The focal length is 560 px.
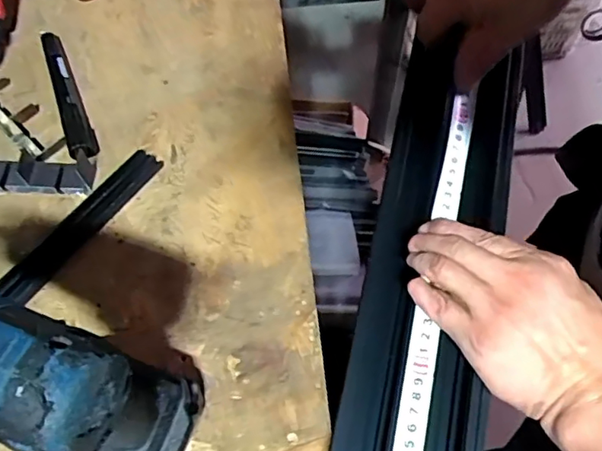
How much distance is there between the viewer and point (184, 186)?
461mm

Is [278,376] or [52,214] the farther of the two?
[52,214]

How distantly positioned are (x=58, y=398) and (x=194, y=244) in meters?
0.260

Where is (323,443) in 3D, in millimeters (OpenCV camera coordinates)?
(15, 145, 371)

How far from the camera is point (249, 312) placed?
0.410 meters

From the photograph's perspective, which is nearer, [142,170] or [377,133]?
[142,170]

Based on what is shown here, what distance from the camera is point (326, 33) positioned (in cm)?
168.2

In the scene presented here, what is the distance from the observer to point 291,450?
0.369 meters

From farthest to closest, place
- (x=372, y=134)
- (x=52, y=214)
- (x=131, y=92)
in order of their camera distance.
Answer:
(x=372, y=134) > (x=131, y=92) > (x=52, y=214)

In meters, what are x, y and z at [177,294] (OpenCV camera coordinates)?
(-0.093, 0.052, 0.420)

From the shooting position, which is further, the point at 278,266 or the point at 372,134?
the point at 372,134

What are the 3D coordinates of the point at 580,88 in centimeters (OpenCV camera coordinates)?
(91.5, -44.8, 188.3)

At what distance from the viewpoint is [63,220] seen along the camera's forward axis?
1.476 feet

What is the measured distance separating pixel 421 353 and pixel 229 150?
0.740 ft

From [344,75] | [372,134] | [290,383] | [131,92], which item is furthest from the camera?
[344,75]

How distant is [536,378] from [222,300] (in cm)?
21.8

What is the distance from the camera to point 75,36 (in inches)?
21.04

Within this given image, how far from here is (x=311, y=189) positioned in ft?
2.996

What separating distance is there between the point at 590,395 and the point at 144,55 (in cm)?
44.8

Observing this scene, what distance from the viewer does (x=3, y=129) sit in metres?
0.484

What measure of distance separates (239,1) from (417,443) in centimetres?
42.7

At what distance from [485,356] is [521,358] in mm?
20

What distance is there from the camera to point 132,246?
437mm
